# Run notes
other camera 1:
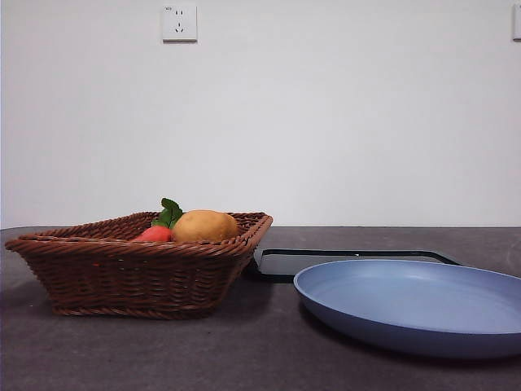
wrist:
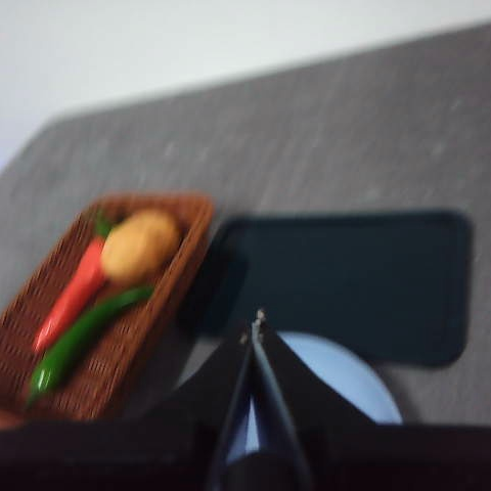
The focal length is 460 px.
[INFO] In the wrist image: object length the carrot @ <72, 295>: 11 cm.
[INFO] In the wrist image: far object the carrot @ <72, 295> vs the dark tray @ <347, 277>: The carrot.
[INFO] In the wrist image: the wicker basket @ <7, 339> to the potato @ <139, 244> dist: 17 cm.
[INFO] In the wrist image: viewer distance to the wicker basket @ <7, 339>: 48 cm.
